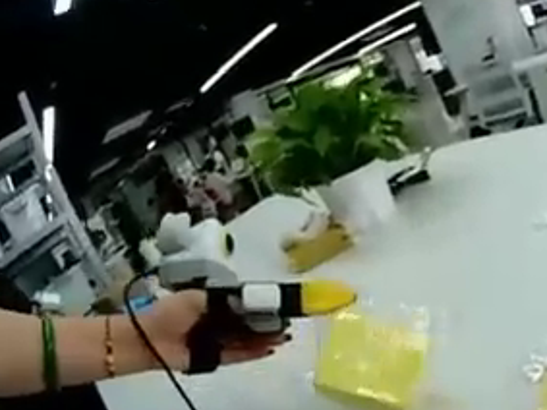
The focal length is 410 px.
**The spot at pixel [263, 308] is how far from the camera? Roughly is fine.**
Roughly 0.3 meters.

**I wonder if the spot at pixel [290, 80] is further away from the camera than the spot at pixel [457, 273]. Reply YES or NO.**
YES.

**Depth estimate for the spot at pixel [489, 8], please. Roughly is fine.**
Roughly 4.4 meters.

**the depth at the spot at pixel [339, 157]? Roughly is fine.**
Roughly 0.8 meters.

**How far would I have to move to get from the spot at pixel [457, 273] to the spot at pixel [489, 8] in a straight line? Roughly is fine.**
Roughly 5.4 meters.

